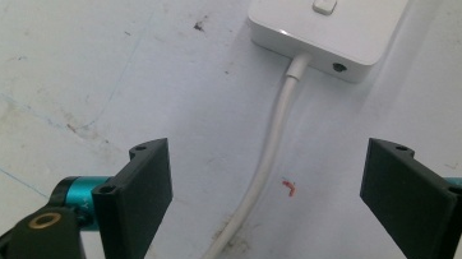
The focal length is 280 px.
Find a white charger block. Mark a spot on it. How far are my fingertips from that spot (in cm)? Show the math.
Where the fingertips would meet: pixel (266, 171), depth ≈ 11.4 cm
White charger block: pixel (345, 35), depth ≈ 16.2 cm
Forward = object depth − fingertip depth = 16.2 − 11.4 = 4.8 cm
Right of the fingertips ≈ 5.1 cm
Down from the fingertips ≈ -7.7 cm
Distance = √(forward² + right² + down²) = √(4.8² + 5.1² + (-7.7)²) = 10.4 cm
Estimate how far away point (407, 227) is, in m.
0.084
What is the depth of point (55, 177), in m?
0.213
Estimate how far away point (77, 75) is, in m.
0.218
